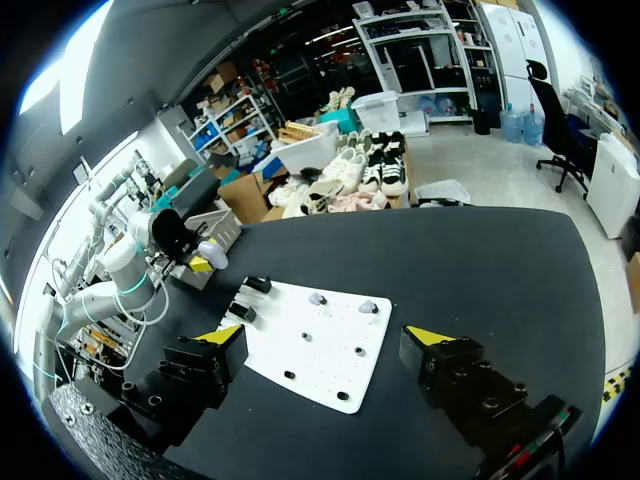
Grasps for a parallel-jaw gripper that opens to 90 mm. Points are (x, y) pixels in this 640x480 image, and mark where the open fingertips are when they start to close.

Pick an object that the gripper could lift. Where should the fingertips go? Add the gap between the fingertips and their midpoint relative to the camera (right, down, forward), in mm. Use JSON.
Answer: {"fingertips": [[363, 300], [379, 329]], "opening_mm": 49, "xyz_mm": [60, 82, 259]}

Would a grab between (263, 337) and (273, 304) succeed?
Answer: No

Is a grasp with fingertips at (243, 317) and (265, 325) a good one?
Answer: Yes

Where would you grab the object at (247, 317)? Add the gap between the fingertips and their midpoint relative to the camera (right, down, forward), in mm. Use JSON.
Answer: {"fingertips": [[247, 333], [259, 302]], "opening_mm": 59, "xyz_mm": [-120, 114, 333]}

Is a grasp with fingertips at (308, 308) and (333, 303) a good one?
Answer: Yes

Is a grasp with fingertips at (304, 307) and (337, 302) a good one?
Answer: Yes

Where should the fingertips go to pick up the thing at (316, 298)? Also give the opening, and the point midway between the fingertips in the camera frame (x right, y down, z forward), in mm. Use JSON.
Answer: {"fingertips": [[310, 304], [331, 303]], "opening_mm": 35, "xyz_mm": [-6, 78, 302]}

